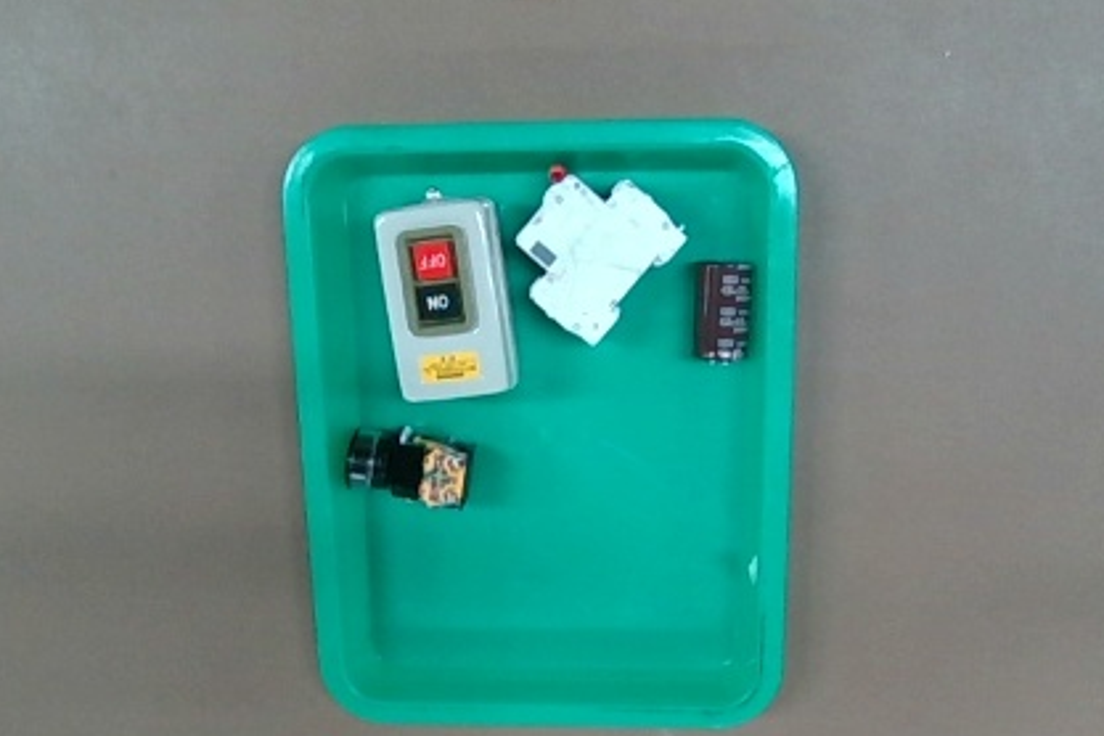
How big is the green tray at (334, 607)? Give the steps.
Actual span ≈ 33.5 cm
Edges: (540, 123), (540, 726)
Apparent span = 726 - 123 = 603 px
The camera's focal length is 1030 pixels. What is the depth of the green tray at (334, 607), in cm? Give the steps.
Depth = focal length · actual span / apparent span = 1030 · 33.5 / 603 = 57.2 cm
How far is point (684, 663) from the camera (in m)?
0.60
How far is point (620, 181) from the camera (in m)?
0.54
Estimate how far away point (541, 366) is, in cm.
56.7
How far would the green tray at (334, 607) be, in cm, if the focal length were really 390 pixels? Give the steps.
Depth = focal length · actual span / apparent span = 390 · 33.5 / 603 = 21.7 cm
